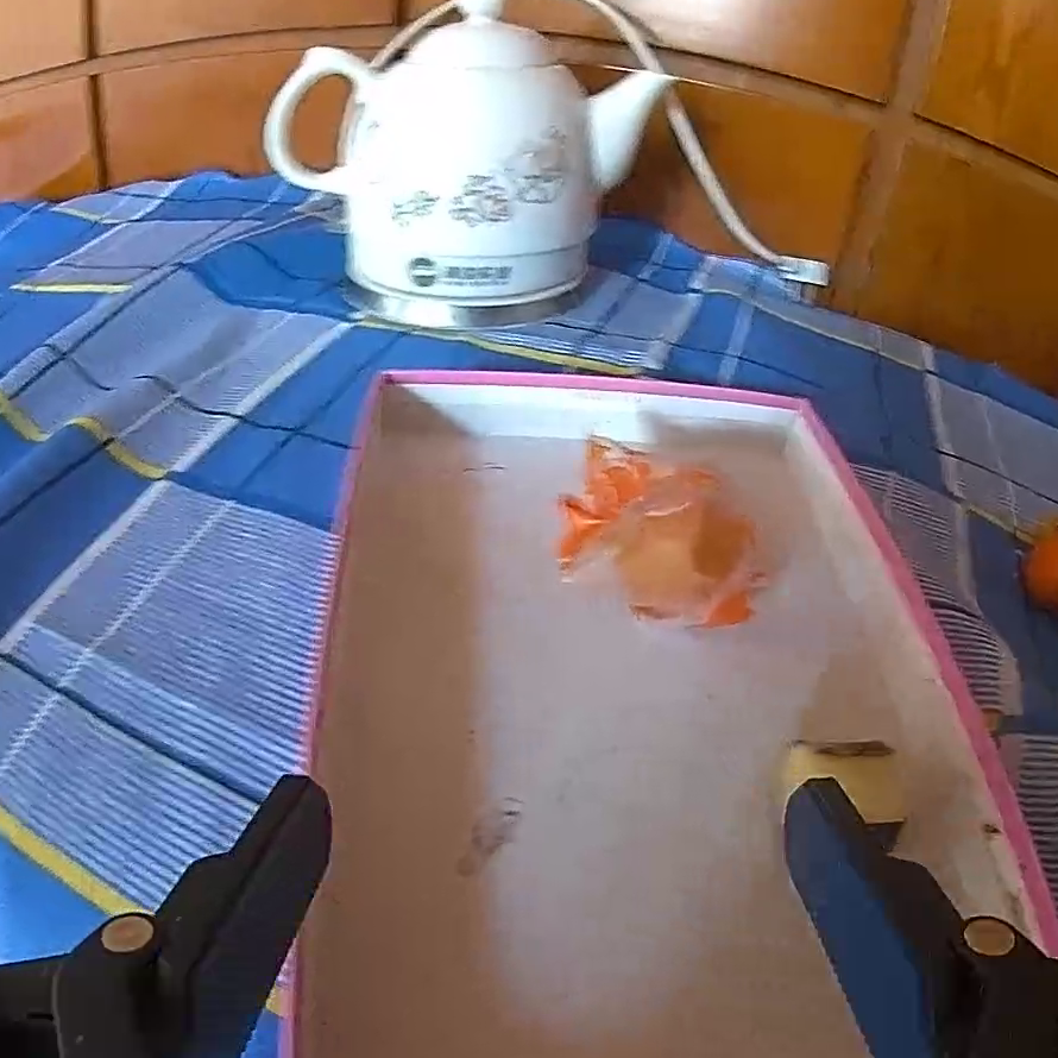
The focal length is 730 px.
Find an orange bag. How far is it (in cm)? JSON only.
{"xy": [682, 549], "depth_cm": 21.3}
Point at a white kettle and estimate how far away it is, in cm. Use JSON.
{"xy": [472, 180], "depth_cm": 33.0}
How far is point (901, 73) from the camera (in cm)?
37.3
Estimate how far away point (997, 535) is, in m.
0.316
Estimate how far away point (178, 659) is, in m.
0.212
